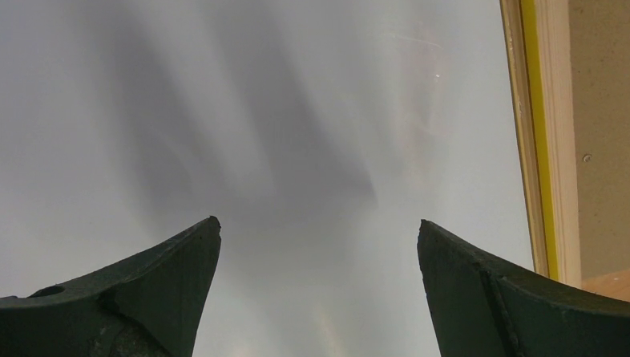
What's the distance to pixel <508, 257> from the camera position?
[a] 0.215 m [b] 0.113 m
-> a
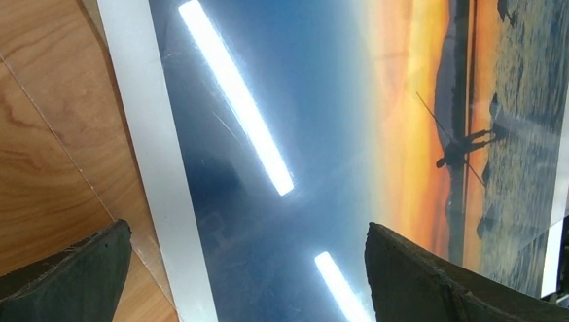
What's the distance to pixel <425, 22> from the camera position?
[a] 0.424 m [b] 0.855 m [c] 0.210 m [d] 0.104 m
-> c
